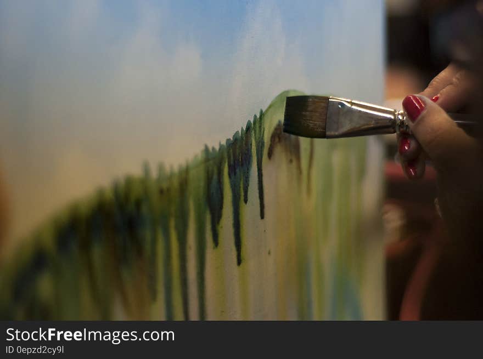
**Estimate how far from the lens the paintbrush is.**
43.5 centimeters

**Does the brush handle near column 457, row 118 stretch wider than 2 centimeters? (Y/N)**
N

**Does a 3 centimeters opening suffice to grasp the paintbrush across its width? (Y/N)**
Y

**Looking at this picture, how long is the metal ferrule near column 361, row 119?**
4.4 centimeters

